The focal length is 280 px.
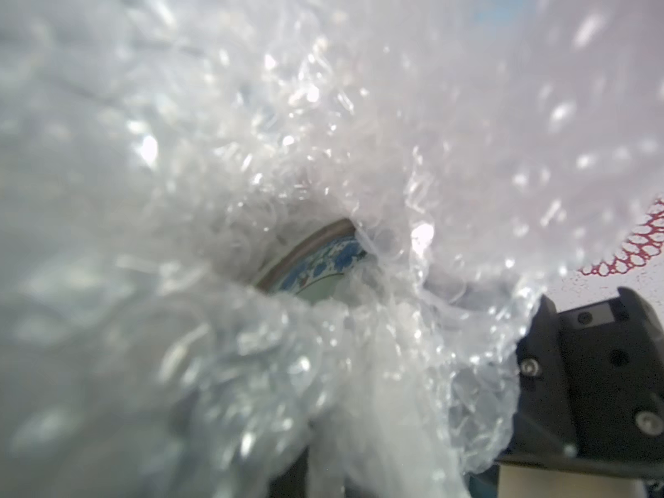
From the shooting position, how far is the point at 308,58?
0.067m

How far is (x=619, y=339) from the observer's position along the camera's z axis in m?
0.114

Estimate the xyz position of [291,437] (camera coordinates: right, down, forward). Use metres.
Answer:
(-0.010, 0.045, 0.071)

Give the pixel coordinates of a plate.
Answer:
[318, 258]

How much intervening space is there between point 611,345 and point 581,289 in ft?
2.195

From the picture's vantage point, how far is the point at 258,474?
6.6 centimetres

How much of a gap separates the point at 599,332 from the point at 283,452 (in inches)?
5.45

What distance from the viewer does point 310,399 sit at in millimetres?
77

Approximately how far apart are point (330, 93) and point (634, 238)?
736 mm

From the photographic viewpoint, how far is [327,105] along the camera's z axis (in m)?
0.074

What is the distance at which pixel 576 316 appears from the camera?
0.124m

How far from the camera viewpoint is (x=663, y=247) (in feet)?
1.655

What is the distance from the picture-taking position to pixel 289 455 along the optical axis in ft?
0.216

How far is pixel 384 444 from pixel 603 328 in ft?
0.376

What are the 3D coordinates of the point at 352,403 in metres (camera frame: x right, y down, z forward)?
(0.006, 0.043, 0.084)
